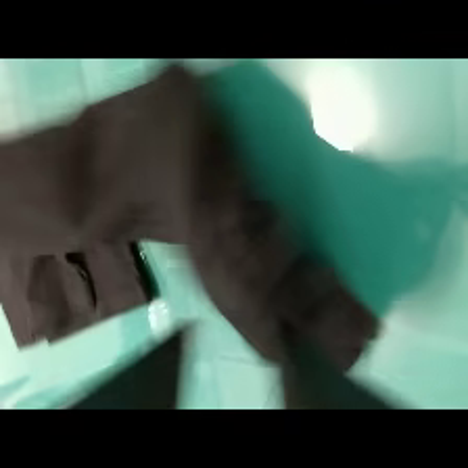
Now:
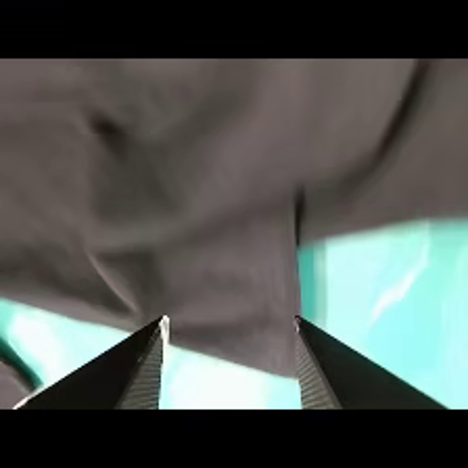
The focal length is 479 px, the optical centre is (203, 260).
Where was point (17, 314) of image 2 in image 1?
[142, 309]
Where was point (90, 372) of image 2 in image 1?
on the gripper
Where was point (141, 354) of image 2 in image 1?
on the gripper
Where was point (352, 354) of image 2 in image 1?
on the gripper
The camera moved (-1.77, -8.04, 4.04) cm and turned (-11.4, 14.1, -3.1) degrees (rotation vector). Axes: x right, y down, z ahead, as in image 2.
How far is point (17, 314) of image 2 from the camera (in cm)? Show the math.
Same point in image 1: (142, 309)
Lens distortion: small
Without the rotation = (142, 309) rotated by (11.4, -14.1, 3.1) degrees = (15, 206)
Shift in y = 206 − 314 = -108 px
Pixels from centre = 206 − 260 = -54 px
Depth = (focal length × move down − pixels from centre × move ahead) ÷ shift = (479 × (-8.04) − (-54) × 4.04) ÷ (-108) = (-3851.16 − (-218.16)) ÷ (-108) = -3633 ÷ (-108) = 33.6 cm
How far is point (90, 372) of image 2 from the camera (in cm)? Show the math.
Same point in image 1: it moves with the camera, so can't triangulate
Depth ≈ 12.1 cm
